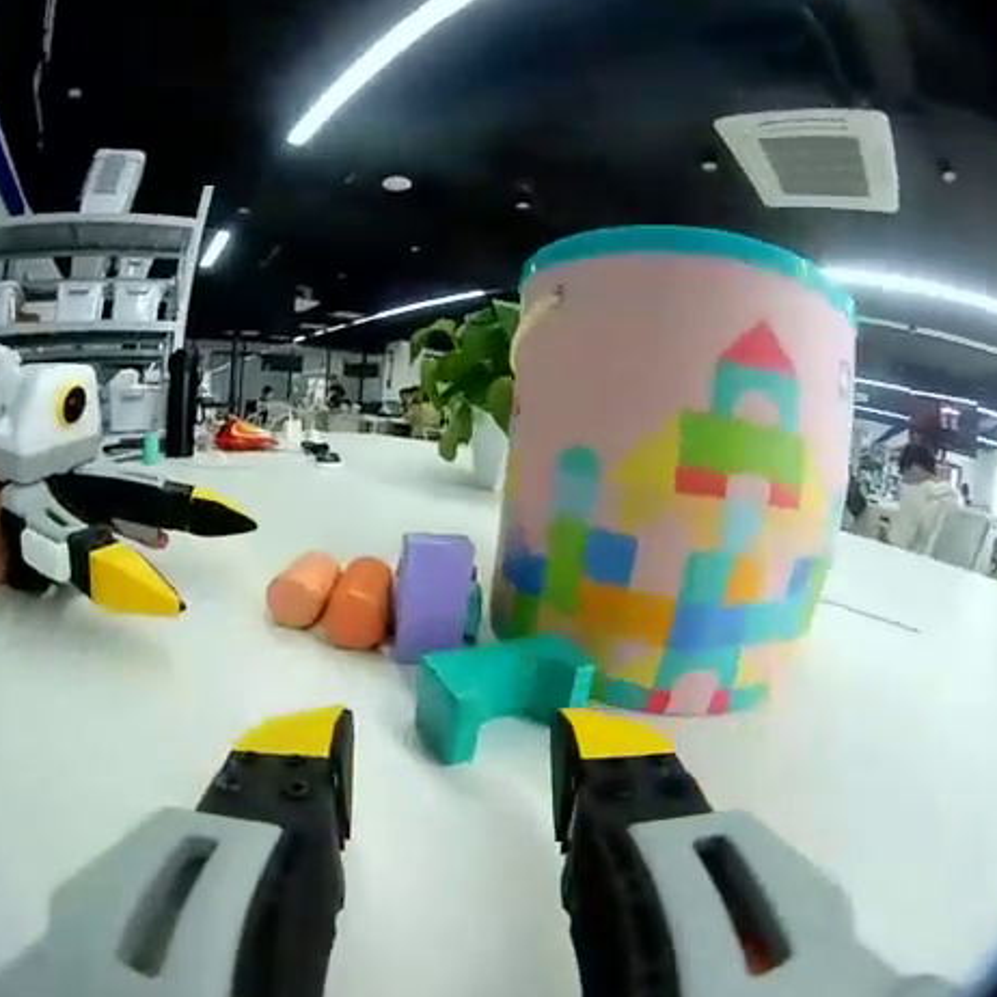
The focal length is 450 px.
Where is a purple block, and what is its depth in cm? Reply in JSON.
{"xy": [439, 594], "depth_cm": 19.4}
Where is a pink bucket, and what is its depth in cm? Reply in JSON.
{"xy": [691, 480], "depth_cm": 14.7}
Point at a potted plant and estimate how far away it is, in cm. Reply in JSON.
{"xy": [467, 372], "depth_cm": 63.1}
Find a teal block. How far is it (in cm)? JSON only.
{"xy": [497, 691], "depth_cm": 15.5}
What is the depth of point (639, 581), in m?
0.16
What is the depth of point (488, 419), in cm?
67.5
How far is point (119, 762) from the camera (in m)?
0.11
